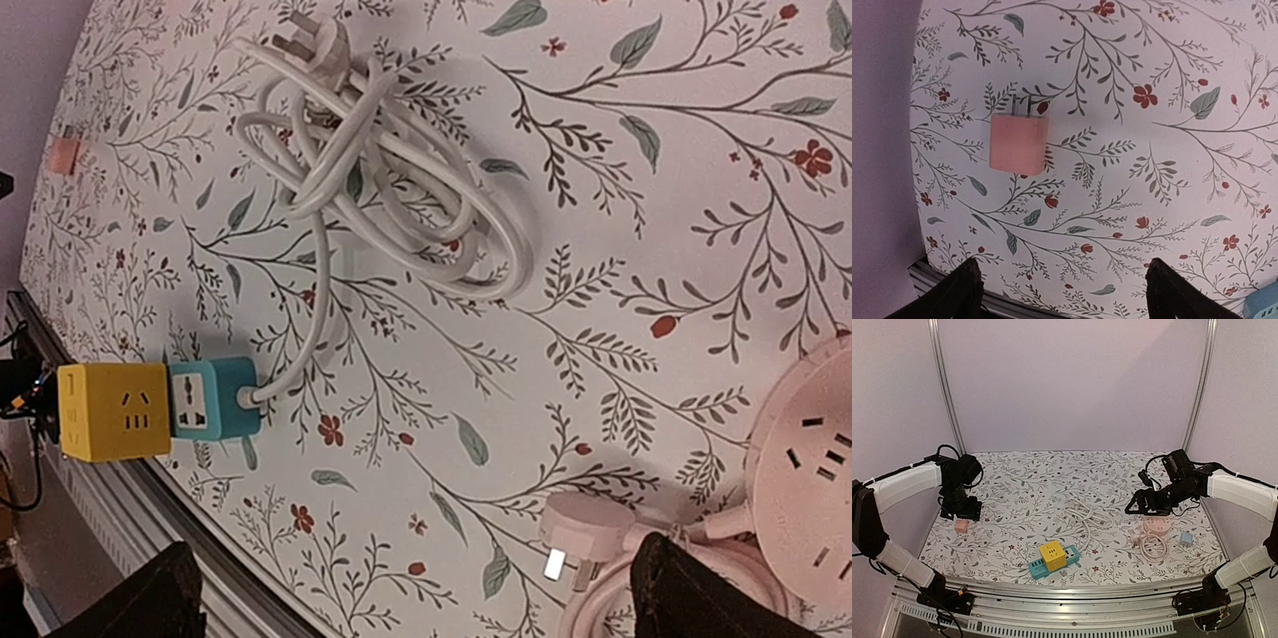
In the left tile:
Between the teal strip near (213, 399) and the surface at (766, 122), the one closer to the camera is the surface at (766, 122).
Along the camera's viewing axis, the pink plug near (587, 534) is 0.165 meters out.
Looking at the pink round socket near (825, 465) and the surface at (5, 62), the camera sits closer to the pink round socket near (825, 465).
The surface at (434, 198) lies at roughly 0.238 meters from the camera.
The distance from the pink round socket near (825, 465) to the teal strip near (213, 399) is 0.294 meters.
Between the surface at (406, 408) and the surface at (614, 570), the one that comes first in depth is the surface at (614, 570).
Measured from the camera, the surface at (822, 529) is 0.128 meters away.
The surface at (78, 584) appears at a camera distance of 0.491 meters.
